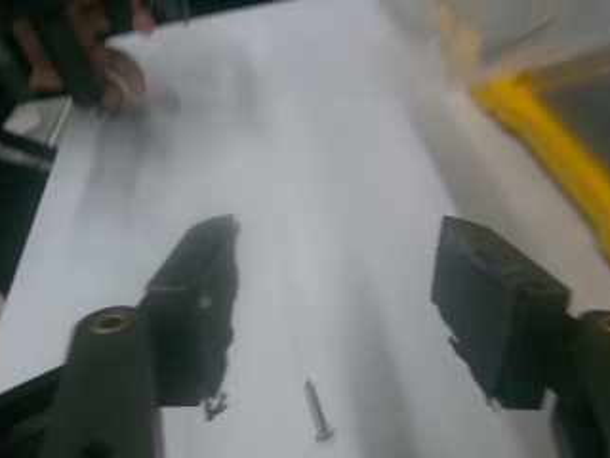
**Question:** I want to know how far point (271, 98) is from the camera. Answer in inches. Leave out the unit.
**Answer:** 12.4

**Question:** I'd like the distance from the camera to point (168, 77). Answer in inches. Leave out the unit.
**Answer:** 14.0

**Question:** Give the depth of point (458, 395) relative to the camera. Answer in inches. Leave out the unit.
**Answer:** 6.6

